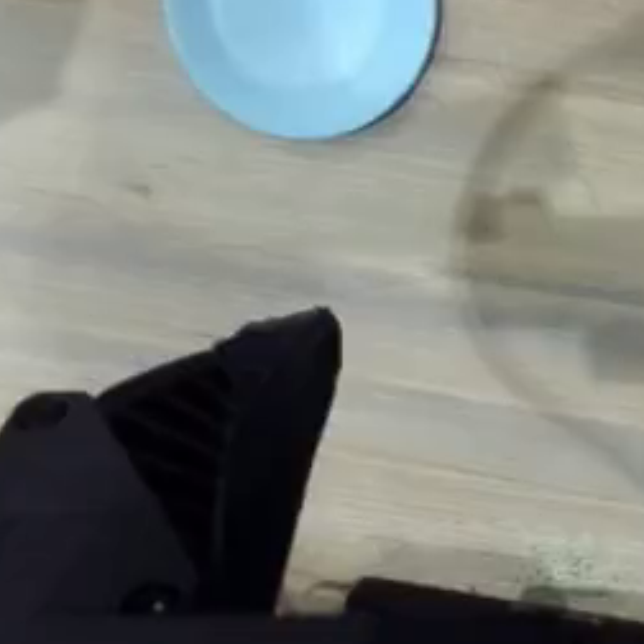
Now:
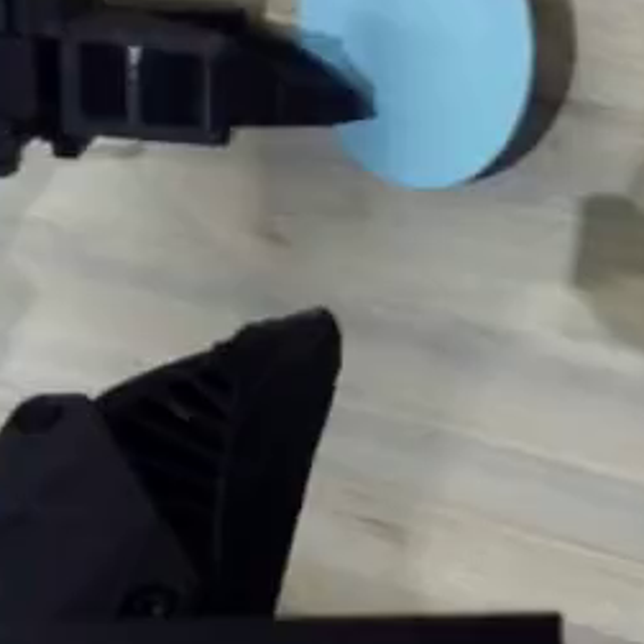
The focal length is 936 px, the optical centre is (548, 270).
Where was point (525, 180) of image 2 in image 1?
[397, 128]
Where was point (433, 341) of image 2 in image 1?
[309, 285]
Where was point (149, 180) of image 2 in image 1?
[1, 135]
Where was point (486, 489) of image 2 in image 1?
[363, 424]
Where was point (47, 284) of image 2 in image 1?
out of view
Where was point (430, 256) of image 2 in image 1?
[305, 204]
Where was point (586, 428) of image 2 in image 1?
[458, 359]
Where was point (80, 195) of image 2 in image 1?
out of view
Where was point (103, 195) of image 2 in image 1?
out of view
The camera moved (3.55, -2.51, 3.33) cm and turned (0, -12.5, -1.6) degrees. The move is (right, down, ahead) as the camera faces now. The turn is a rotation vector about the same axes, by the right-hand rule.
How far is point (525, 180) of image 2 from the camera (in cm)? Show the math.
Match in image 1: (397, 128)
Lens distortion: small
Without the rotation = (397, 128) rotated by (0, 12.5, 1.6) degrees = (607, 128)
Parallax in x = 607 - 525 = 82 px
Pixels from centre = 607 - 548 = 59 px
Depth = (focal length * move right - pixels from centre * move ahead) / parallax = (936 * 3.55 - 59 * 3.33) / 82 = (3322.8 - 196.47) / 82 = 3126.33 / 82 = 38.1 cm
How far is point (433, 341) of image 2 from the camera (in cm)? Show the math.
Match in image 1: (309, 285)
Lens distortion: small
Without the rotation = (309, 285) rotated by (0, 12.5, 1.6) degrees = (518, 281)
Parallax in x = 518 - 433 = 85 px
Pixels from centre = 518 - 548 = -30 px
Depth = (focal length * move right - pixels from centre * move ahead) / parallax = (936 * 3.55 - (-30) * 3.33) / 85 = (3322.8 - (-99.9)) / 85 = 3422.7 / 85 = 40.3 cm
